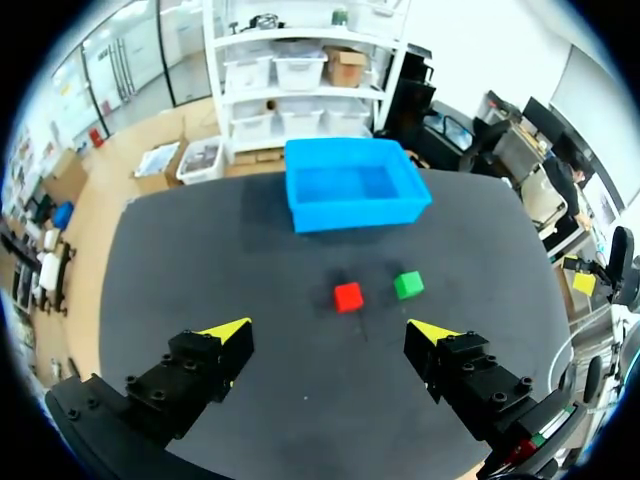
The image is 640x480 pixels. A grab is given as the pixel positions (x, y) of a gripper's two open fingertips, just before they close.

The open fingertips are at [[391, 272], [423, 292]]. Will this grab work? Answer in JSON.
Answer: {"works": true}

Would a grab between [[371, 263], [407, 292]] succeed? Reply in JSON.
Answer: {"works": false, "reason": "finger_hits_object"}

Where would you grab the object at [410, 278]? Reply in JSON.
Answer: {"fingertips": [[400, 310], [409, 265]]}

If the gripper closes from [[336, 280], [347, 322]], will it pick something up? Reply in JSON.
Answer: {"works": true}

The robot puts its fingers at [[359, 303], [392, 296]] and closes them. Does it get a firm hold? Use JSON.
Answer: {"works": false, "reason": "finger_hits_object"}

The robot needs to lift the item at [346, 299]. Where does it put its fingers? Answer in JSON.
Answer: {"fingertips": [[327, 302], [363, 296]]}

